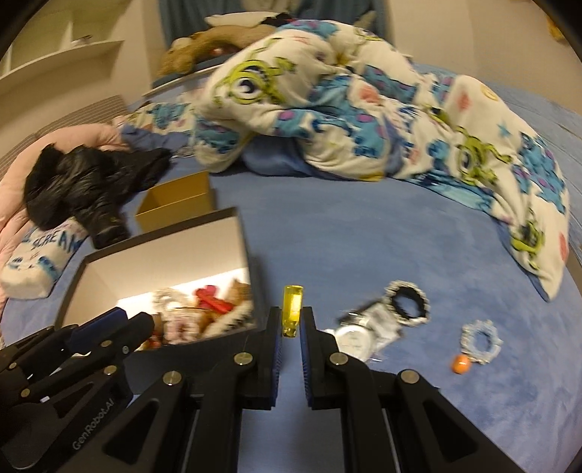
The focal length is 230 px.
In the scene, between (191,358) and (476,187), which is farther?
(476,187)

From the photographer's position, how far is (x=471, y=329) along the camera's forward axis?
0.220m

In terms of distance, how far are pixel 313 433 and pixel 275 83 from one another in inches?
26.83

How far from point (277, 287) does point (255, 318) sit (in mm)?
173

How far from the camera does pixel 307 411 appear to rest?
201 mm

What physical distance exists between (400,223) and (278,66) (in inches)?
18.76

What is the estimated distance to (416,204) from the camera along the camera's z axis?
491mm

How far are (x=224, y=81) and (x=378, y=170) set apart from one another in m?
0.480

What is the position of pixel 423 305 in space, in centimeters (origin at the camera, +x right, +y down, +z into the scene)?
(18.8, 9.4, 27.7)

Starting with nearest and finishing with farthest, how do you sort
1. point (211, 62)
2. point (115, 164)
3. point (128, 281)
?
point (128, 281)
point (115, 164)
point (211, 62)

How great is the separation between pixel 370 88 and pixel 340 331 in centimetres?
66.7

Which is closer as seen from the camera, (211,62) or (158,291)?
(158,291)

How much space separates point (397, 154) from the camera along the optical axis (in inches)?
22.13

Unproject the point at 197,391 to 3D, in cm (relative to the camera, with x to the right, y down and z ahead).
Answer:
(-3.0, 4.8, 5.7)

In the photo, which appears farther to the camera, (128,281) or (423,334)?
(128,281)

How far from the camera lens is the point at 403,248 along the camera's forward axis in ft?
1.257

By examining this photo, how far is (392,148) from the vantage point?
0.561 meters

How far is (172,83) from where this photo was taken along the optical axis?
1065 mm

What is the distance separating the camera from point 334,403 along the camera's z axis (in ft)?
0.190

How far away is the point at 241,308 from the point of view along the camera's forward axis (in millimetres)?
290

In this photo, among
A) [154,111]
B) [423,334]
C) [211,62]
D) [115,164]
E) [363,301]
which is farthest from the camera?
[154,111]

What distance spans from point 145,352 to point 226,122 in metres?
0.623

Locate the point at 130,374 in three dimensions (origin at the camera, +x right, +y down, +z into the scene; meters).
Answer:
(-0.174, 0.145, 0.171)
